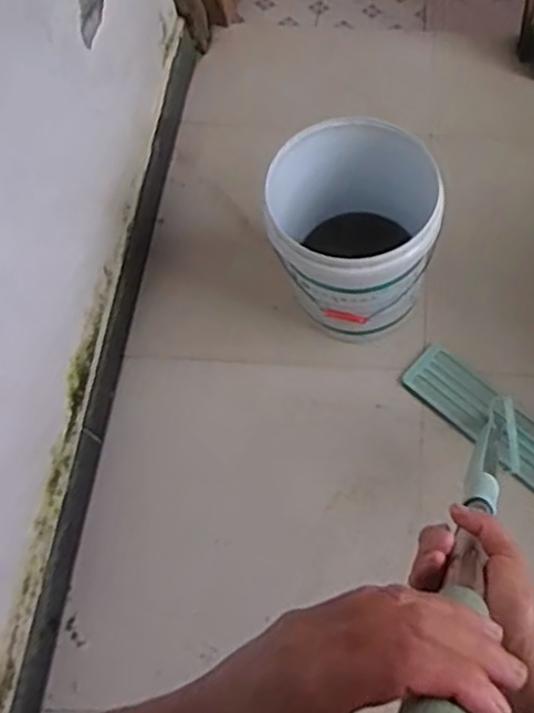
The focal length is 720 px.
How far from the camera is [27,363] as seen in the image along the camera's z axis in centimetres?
117.6

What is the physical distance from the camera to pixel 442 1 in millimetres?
1831

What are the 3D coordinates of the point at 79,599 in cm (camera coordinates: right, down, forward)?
(-29.1, 39.3, 134.7)

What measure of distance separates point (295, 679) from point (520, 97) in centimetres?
171.9

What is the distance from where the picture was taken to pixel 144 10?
4.829 feet

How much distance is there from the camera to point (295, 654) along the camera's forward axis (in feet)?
0.953

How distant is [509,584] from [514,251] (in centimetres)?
134.5

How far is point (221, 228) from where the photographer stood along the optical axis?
1.579 metres

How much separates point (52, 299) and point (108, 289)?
0.215 m

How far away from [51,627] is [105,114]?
86.6 cm

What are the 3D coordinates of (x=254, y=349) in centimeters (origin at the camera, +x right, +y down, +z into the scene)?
(-1.1, -2.1, 147.9)

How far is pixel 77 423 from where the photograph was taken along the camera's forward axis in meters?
1.352

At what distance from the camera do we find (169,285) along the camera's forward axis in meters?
1.548

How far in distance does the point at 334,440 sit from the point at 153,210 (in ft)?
2.060

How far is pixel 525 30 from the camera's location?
1.584 metres

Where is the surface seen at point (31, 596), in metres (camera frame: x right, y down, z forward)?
(-0.338, 0.354, 1.248)

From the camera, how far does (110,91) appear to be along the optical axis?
1360 millimetres
